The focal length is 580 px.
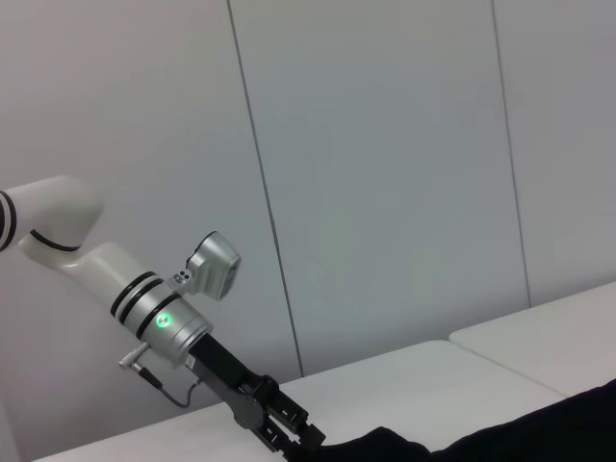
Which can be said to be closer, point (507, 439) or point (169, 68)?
point (507, 439)

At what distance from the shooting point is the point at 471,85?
2.927 ft

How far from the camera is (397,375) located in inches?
29.96

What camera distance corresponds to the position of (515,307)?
97.8cm

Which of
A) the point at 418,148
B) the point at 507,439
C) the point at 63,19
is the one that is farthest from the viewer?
the point at 418,148

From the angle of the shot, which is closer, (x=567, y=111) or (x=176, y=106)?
(x=176, y=106)

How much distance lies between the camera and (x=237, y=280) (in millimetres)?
847

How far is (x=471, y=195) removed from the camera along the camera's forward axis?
0.923m

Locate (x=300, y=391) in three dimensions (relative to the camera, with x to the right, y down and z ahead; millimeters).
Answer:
(-17, 208, 768)

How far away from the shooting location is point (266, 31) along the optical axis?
80.5cm

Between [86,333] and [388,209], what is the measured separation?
0.467 meters

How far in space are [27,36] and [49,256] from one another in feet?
1.090

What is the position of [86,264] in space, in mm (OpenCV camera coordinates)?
(-218, 30, 564)

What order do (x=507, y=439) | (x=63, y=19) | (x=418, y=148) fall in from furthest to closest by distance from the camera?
(x=418, y=148)
(x=63, y=19)
(x=507, y=439)

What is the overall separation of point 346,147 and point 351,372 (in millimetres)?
323

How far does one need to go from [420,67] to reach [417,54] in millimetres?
20

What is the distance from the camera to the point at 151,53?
30.45 inches

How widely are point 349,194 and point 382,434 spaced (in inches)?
15.20

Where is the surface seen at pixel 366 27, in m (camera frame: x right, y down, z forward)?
(0.075, -0.294, 0.839)

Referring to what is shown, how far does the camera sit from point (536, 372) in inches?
27.35

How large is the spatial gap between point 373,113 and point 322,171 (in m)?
0.115

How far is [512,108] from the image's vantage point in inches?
36.04

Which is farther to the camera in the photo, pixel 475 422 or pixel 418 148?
pixel 418 148
